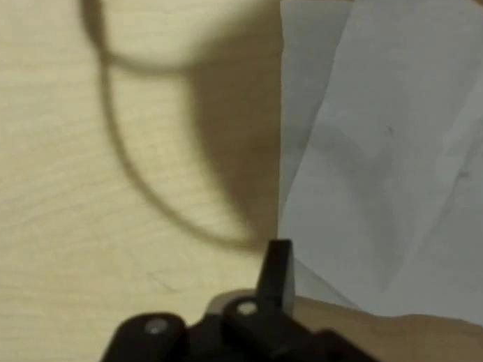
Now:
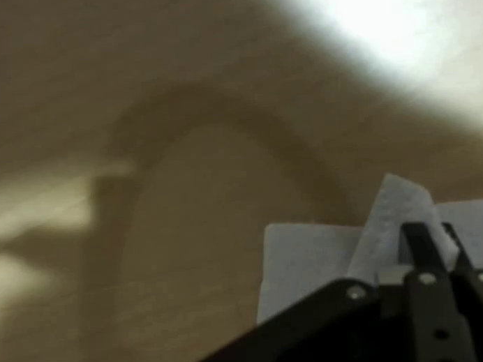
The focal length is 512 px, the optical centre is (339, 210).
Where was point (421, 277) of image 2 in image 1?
on the gripper
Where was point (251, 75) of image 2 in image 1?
out of view
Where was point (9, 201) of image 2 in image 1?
out of view
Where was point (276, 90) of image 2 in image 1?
out of view
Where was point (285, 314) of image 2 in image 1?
on the gripper
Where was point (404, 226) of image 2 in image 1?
moved
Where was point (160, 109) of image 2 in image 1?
out of view
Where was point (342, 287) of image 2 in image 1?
on the gripper
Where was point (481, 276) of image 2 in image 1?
on the gripper
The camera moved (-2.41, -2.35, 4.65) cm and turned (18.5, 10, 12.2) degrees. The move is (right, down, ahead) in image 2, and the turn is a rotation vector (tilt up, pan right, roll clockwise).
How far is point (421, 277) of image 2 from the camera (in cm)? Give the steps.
In image 1: it moves with the camera, so can't triangulate
Depth by eye ≈ 12.8 cm
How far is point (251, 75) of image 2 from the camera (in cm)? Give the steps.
In image 1: out of view, so can't triangulate
Depth by eye ≈ 17.5 cm
